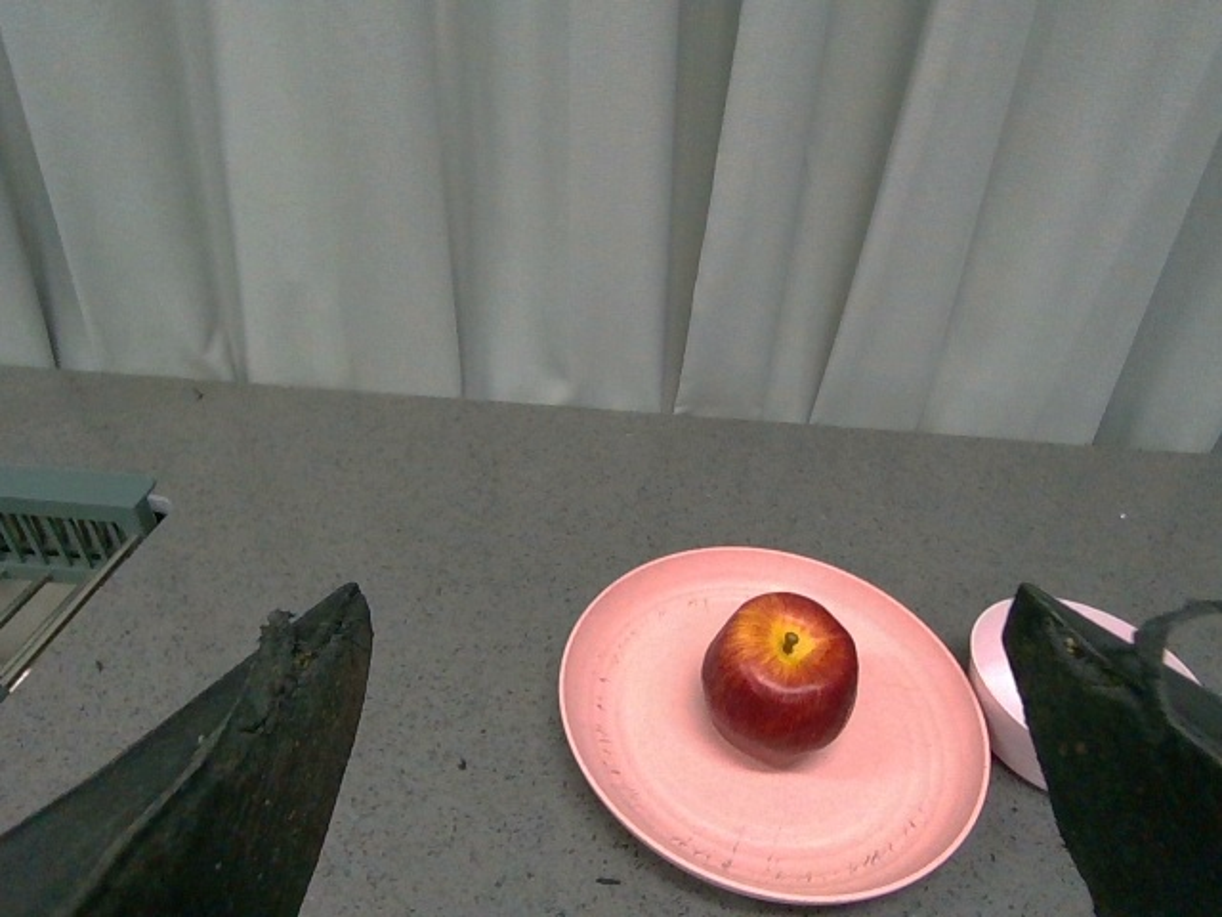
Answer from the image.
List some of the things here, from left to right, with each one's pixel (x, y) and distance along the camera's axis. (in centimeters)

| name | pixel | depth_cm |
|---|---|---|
| gray dish rack | [63, 532] | 59.3 |
| red apple | [779, 677] | 36.9 |
| pink plate | [875, 812] | 38.0 |
| white curtain | [953, 216] | 60.1 |

